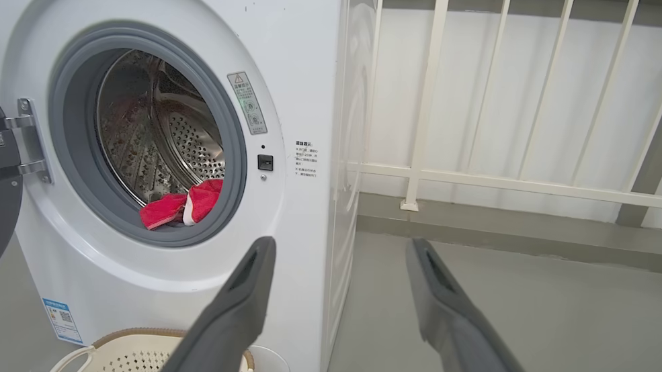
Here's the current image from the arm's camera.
Question: Say which is more distant from the camera: the white railing located at [539, 119] or the white washing machine located at [304, 53].
Answer: The white railing, it's more distant.

Question: Report the depth value at pixel [191, 162]. I need it in cm.
Answer: It's about 92.4 cm away.

Question: the depth at pixel [202, 167] (cm)?
Answer: Maybe 92.0 cm.

Question: How far from the camera would you say pixel [423, 18] is (cm)?
Answer: About 128.0 cm from the camera.

Question: From where this photo was taken, how far away is pixel [140, 144] (cm)?
Answer: It's about 82.7 cm away.

Question: Which is the closer of the two, pixel [471, 0] or pixel [359, 62]?
Answer: Pixel [359, 62] is nearer the lens.

